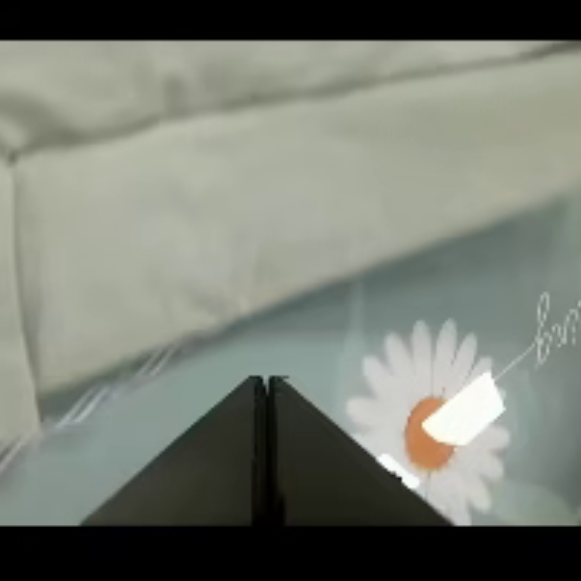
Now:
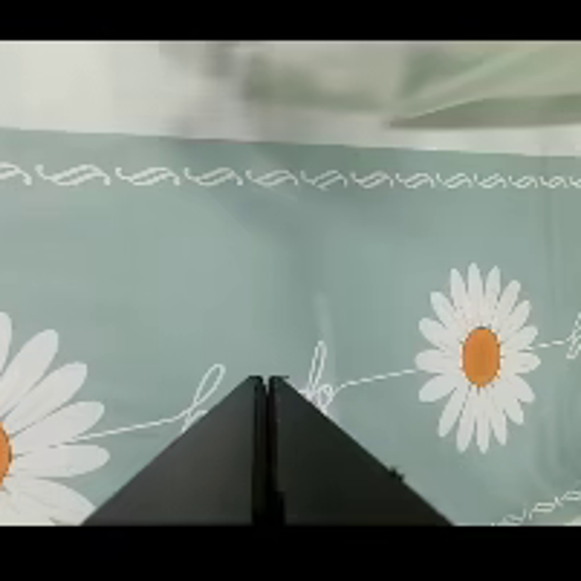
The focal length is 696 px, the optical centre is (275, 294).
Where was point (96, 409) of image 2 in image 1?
out of view
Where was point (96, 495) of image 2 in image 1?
out of view
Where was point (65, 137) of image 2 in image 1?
out of view
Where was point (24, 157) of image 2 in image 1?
out of view
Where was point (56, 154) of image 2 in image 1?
out of view
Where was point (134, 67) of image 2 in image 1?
out of view
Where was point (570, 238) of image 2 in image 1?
[508, 233]
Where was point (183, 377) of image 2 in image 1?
out of view
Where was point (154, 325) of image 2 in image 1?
out of view
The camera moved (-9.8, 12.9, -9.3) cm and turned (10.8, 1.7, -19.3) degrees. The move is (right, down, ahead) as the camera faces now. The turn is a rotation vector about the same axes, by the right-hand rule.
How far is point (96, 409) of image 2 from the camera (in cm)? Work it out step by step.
In image 1: out of view, so can't triangulate
Estimated depth ≈ 30.5 cm
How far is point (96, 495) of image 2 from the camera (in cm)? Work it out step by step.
In image 1: out of view, so can't triangulate
Estimated depth ≈ 30.4 cm
